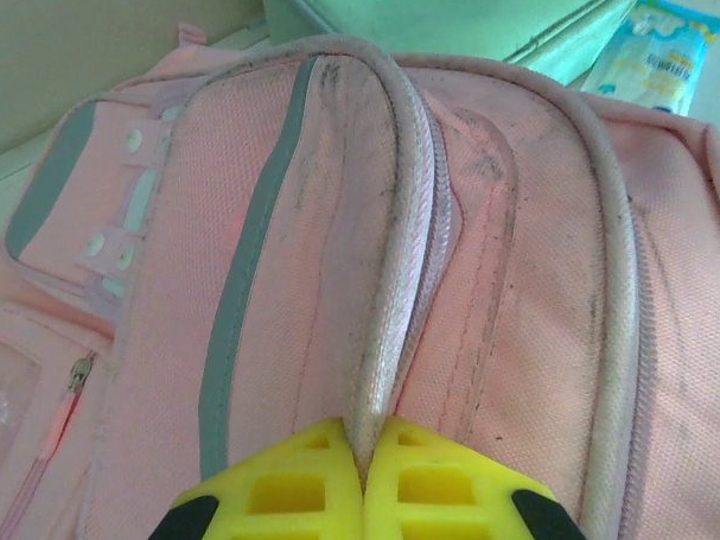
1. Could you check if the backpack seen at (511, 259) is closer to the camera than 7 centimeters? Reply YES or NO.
NO
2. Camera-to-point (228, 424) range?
approximately 11.4 centimeters
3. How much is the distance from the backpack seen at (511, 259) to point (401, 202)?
approximately 3.0 centimeters
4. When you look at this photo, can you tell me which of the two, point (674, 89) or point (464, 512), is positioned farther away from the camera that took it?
point (674, 89)
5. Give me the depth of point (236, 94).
approximately 13.1 centimeters
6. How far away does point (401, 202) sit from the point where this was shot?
approximately 8.6 centimeters
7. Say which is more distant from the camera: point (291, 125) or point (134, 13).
point (134, 13)
